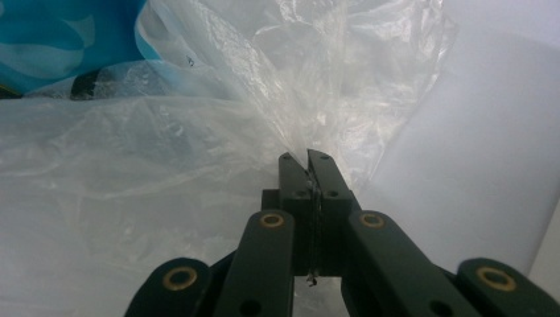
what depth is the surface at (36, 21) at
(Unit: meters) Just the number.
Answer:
0.075
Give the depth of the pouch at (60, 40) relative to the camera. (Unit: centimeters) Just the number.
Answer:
8.2
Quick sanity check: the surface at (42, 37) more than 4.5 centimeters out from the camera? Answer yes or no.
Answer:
yes
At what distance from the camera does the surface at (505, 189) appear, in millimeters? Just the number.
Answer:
115
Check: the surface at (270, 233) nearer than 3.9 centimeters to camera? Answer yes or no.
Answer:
no
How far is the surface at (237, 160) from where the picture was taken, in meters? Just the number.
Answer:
0.103
